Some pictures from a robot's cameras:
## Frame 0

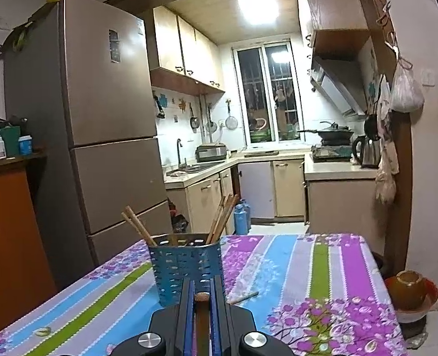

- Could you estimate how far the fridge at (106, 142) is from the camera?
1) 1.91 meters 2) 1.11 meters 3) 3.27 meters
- 2
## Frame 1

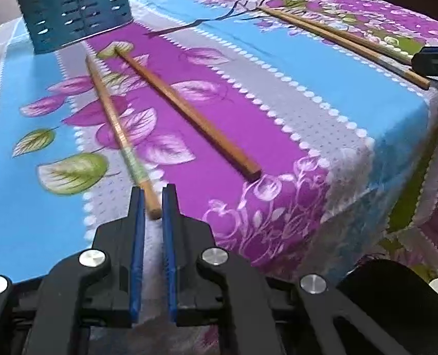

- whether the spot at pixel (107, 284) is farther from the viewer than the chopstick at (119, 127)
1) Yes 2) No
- 2
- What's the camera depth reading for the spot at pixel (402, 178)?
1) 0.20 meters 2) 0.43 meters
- 1
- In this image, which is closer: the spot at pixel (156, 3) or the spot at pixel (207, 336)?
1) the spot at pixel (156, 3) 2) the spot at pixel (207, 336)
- 2
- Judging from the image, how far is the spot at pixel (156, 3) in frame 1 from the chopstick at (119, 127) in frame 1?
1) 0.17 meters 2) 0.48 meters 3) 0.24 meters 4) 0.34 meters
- 4
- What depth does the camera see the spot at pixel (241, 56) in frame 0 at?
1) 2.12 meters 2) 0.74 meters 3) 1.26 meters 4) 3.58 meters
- 4
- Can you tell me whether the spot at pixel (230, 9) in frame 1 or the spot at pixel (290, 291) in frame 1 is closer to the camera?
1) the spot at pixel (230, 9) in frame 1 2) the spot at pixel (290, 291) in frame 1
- 2
